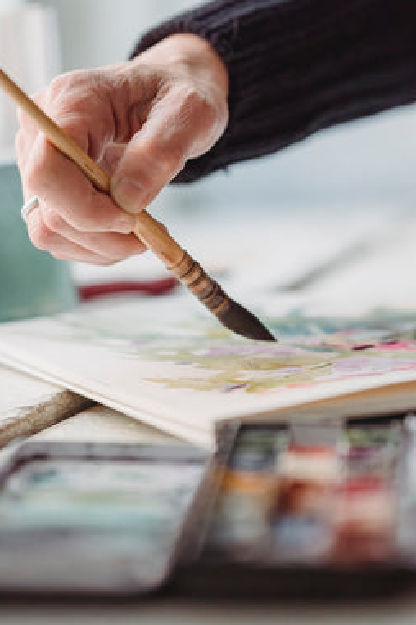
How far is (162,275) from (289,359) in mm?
359

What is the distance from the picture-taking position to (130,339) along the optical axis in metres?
0.60

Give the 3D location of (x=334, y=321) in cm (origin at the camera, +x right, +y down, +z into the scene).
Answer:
(7, 0, 64)

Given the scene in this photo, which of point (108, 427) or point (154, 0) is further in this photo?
point (154, 0)

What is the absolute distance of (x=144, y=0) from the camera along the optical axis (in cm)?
150

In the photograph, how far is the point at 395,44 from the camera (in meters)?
0.84

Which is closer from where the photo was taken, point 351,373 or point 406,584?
point 406,584

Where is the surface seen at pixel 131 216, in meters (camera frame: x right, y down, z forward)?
(-0.03, -0.04, 0.53)

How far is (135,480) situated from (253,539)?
68 mm

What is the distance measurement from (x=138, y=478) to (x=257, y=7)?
0.45 m

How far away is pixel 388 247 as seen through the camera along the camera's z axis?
1060mm

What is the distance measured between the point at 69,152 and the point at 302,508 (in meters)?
0.23

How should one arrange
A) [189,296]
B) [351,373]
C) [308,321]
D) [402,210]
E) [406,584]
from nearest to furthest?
1. [406,584]
2. [351,373]
3. [308,321]
4. [189,296]
5. [402,210]

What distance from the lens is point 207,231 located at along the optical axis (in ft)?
4.21

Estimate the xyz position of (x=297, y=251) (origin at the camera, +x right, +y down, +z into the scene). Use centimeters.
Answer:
(8, -5, 105)

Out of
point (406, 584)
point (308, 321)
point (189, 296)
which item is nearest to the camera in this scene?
point (406, 584)

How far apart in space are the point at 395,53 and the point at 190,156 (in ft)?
0.92

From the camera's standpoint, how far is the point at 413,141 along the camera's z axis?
1543 millimetres

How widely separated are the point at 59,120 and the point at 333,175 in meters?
1.03

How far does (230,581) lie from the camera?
0.31 metres

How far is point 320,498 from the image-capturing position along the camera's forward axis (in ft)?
1.16

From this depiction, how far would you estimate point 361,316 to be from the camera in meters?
0.66

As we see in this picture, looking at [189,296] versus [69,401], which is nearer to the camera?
[69,401]
